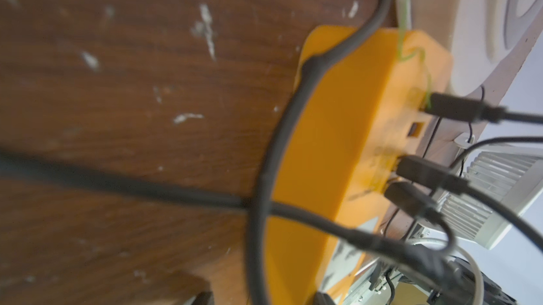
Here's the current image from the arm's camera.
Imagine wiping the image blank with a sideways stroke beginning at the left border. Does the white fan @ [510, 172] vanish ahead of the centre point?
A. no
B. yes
A
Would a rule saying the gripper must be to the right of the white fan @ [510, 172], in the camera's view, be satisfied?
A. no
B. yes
A
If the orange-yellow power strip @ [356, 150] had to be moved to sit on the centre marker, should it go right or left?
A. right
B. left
B
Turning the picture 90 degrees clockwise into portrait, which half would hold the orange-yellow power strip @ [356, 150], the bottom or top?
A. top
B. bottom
B
